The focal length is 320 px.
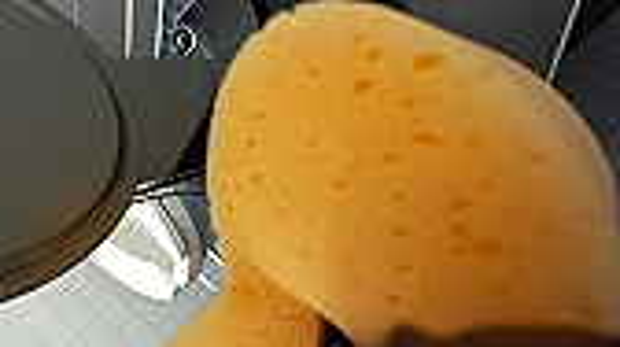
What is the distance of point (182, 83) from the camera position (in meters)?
0.208

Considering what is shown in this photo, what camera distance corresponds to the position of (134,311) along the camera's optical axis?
42.85 inches

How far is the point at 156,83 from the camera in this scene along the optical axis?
0.201 m

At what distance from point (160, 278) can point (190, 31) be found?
1.732 ft

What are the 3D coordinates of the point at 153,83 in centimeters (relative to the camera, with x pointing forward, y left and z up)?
(20.0, 9.2, 5.8)

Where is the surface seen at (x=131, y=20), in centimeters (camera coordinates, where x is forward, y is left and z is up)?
(111.3, 59.1, 54.3)

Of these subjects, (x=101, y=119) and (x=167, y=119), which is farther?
(x=167, y=119)

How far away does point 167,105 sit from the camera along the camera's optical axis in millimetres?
201

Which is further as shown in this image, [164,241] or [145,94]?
[164,241]

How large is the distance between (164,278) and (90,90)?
2.168 feet

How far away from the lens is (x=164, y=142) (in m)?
0.200

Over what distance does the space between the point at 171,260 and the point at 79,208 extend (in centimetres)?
59.0

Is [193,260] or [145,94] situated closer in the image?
[145,94]

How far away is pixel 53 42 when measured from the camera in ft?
0.482

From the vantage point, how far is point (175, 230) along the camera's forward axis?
2.106 feet

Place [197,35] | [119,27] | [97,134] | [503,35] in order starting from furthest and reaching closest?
[119,27], [197,35], [503,35], [97,134]

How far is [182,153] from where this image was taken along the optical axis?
0.666ft

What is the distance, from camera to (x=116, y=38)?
111.1 cm

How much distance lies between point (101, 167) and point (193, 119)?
8.2cm

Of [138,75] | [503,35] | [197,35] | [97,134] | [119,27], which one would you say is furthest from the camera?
[119,27]

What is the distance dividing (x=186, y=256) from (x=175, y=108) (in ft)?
1.727

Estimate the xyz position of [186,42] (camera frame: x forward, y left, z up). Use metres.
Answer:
(0.625, 0.223, 0.261)

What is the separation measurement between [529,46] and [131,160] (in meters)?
0.406
